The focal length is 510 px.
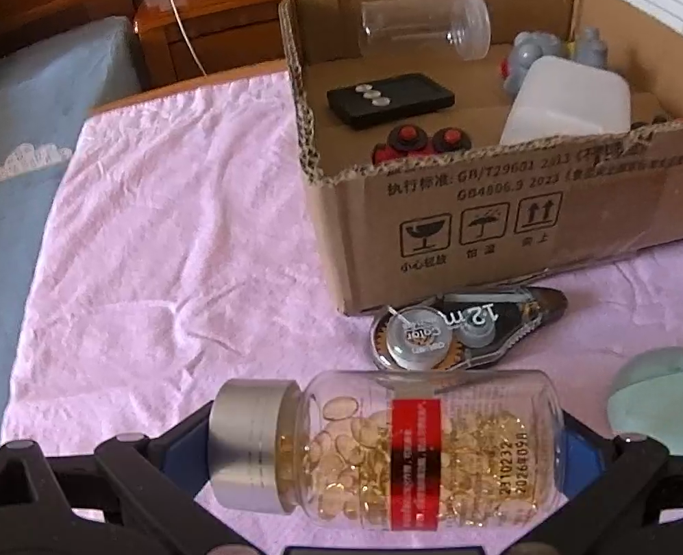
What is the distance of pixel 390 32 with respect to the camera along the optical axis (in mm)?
334

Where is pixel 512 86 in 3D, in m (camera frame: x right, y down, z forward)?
(0.107, -0.123, 0.298)

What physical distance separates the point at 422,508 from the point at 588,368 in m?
0.12

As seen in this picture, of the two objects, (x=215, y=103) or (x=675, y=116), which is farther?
(x=215, y=103)

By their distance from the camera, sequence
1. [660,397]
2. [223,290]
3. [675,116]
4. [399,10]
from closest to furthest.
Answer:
[660,397] < [223,290] < [675,116] < [399,10]

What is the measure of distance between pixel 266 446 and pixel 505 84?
0.904ft

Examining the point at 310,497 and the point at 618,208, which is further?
the point at 618,208

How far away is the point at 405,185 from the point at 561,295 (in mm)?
92

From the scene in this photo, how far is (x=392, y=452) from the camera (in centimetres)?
11.3

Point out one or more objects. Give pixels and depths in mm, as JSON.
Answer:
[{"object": "pink blanket", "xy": [170, 238], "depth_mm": 273}, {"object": "capsule bottle", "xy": [390, 454], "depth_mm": 113}]

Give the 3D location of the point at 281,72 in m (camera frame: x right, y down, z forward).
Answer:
(-0.051, -0.165, 0.389)

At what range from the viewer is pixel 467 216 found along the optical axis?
0.19m

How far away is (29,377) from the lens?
0.22 m

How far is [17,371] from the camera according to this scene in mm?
221

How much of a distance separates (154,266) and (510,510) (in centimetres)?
21.6

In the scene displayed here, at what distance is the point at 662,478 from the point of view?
75mm

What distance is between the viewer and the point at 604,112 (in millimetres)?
222

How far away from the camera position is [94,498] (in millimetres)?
86
